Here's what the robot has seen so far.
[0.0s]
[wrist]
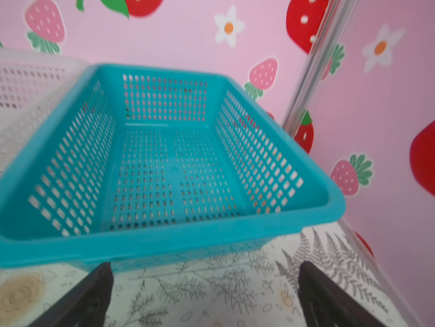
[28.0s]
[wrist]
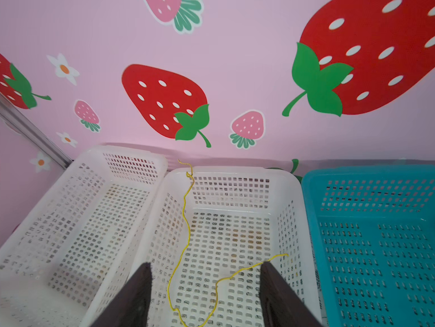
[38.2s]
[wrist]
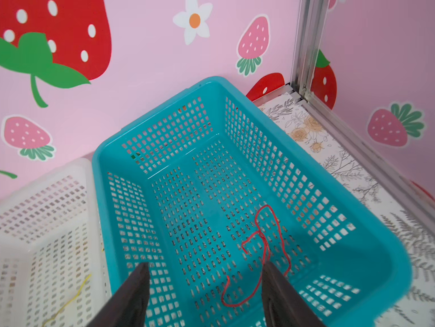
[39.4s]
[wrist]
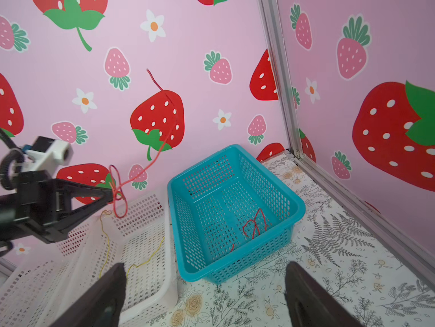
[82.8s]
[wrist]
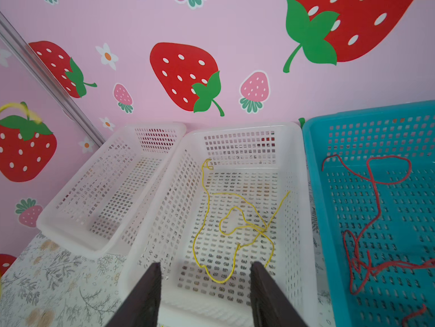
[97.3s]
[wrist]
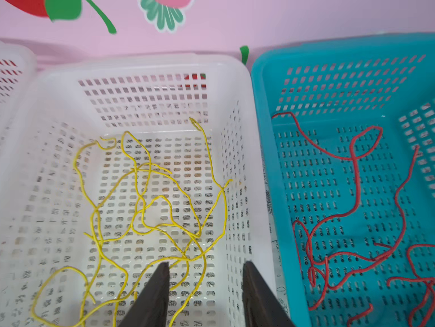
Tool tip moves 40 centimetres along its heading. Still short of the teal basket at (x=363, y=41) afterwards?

No

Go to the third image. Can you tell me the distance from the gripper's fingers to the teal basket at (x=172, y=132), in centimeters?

Around 30.0 centimetres

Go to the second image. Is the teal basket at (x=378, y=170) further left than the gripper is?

No

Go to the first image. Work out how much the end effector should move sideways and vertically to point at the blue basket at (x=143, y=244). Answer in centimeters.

Left by 3.4 centimetres; up by 0.1 centimetres

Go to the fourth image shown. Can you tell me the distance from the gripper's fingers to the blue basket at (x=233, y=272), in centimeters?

Around 34.0 centimetres

